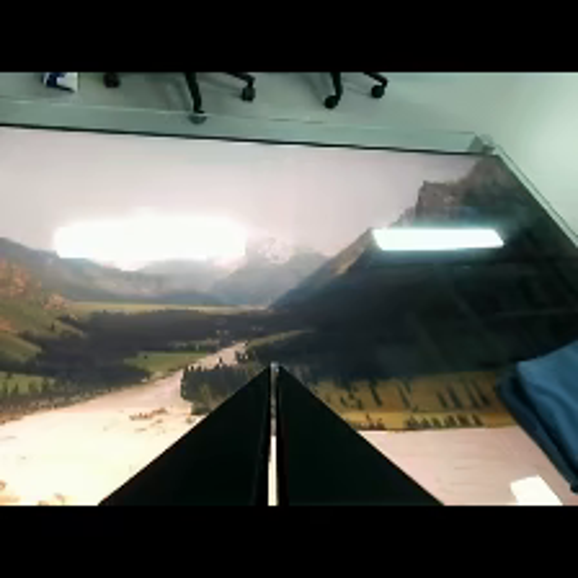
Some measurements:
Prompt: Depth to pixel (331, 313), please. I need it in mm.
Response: Approximately 942 mm

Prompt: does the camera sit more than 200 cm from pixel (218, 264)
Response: No

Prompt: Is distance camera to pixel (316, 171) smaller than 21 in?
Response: No

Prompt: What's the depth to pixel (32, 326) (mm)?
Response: Approximately 774 mm

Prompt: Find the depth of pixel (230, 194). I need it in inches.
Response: Approximately 42.0 in

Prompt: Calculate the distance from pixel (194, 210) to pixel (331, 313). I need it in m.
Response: Approximately 0.283 m

